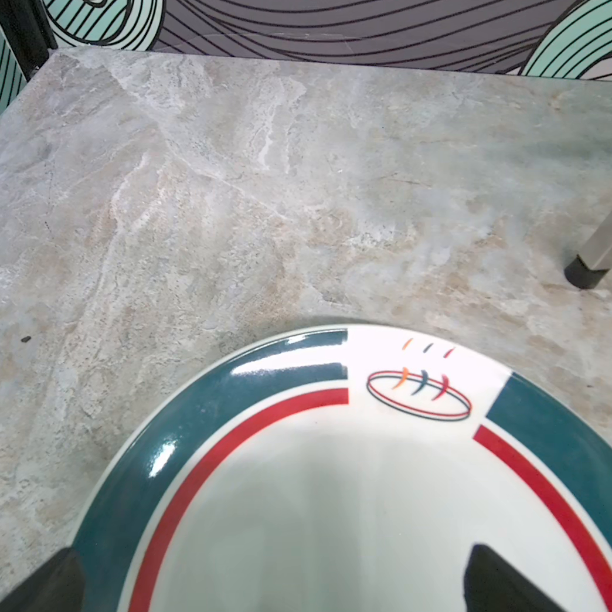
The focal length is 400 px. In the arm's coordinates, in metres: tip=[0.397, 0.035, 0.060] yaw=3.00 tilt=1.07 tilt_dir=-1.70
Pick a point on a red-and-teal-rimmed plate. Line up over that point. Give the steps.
Red-and-teal-rimmed plate: pixel (291, 510)
Spot straight below the gripper: (275, 581)
Error right in the picture ≈ 0.006 m
Error up in the picture ≈ 0.021 m
Picture right, in the arm's axes = (cos(yaw), sin(yaw)) = (cos(3.00), sin(3.00)) = (-0.990, 0.141)
Picture up, in the arm's axes = (-sin(yaw), cos(yaw)) = (-0.141, -0.990)
Move = error right × picture right + error up × picture up = 0.006 × (-0.990, 0.141) + 0.021 × (-0.141, -0.990) = (-0.009, -0.020) m
Target = tip + move = (0.397, 0.035) + (-0.009, -0.020) = (0.388, 0.015) m
Distance to move = √((-0.009)² + (-0.020)²) = 0.022 m
Lined up already (within 0.02 m)? 0.022 ≥ 0.02, so no
